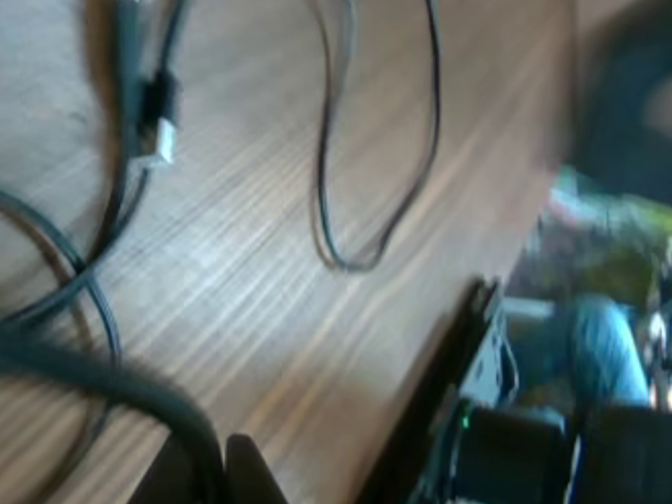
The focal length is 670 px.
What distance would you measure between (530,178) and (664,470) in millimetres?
351

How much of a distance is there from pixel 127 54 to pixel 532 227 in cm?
56.4

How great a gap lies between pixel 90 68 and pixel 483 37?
38.2cm

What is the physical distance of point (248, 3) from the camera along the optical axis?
25.7 cm

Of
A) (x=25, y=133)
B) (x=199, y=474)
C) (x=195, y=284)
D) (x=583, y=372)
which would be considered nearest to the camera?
(x=199, y=474)

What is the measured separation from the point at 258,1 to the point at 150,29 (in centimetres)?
6.6

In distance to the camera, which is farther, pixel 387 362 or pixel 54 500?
pixel 387 362

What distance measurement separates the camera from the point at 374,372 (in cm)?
40.3

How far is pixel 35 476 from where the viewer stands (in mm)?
190

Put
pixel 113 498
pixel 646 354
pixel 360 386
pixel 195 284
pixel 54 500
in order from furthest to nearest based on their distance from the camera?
pixel 646 354 → pixel 360 386 → pixel 195 284 → pixel 113 498 → pixel 54 500

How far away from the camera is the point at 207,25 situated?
237 mm

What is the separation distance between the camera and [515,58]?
0.592m

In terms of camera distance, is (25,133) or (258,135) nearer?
(25,133)

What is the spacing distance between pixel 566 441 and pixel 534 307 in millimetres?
2113

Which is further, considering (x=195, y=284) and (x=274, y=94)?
(x=274, y=94)

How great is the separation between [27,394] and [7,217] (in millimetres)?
53

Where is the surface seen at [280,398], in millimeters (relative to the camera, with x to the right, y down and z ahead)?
(-27, 68, 311)

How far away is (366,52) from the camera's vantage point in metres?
0.350

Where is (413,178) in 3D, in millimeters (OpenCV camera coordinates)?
(46, -46, 422)

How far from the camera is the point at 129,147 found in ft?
0.686

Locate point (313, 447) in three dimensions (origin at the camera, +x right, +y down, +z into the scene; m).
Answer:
(-0.013, 0.100, 0.345)

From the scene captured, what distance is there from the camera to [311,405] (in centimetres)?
33.8

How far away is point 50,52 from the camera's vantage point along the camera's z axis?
0.178 m
